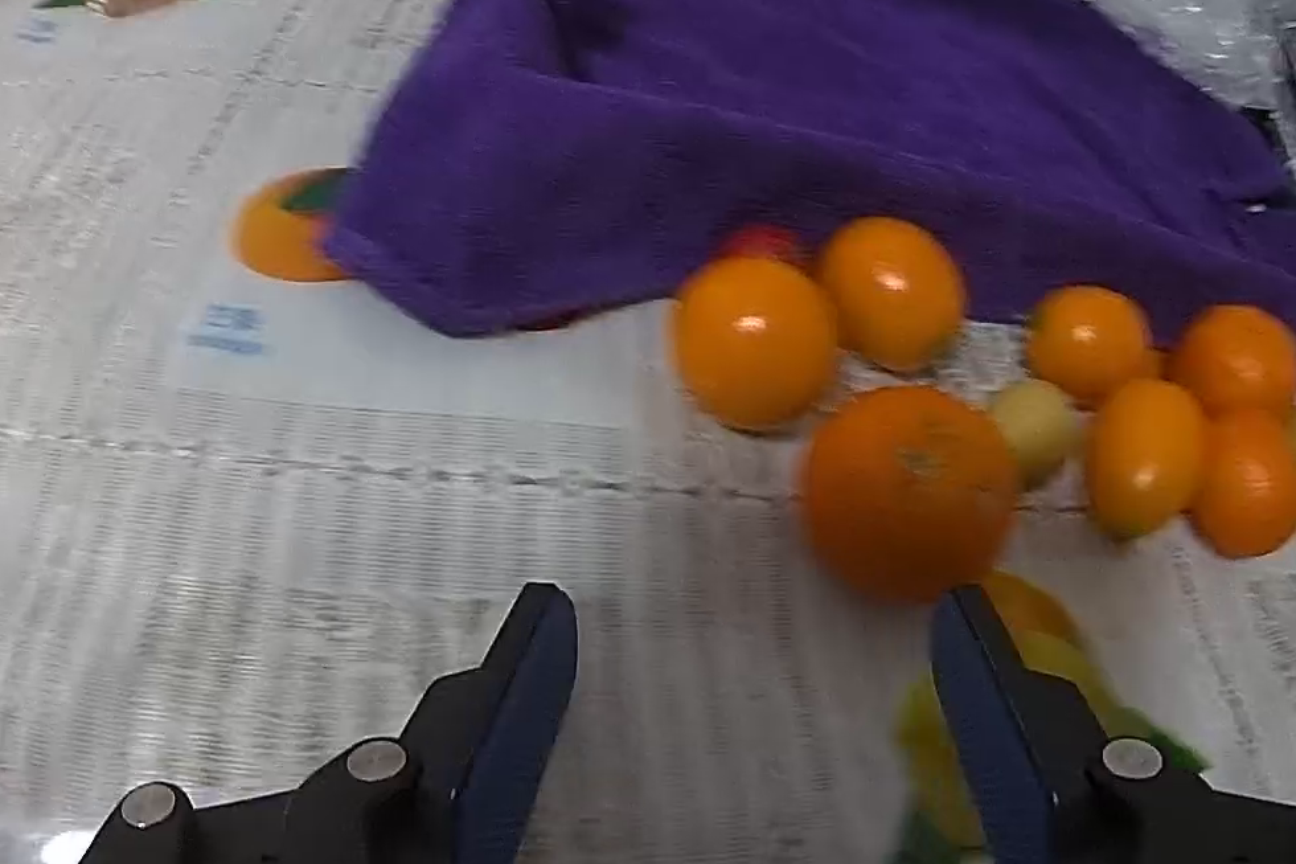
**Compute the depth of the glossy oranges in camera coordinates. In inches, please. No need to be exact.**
6

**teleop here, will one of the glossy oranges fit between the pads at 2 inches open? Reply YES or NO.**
YES

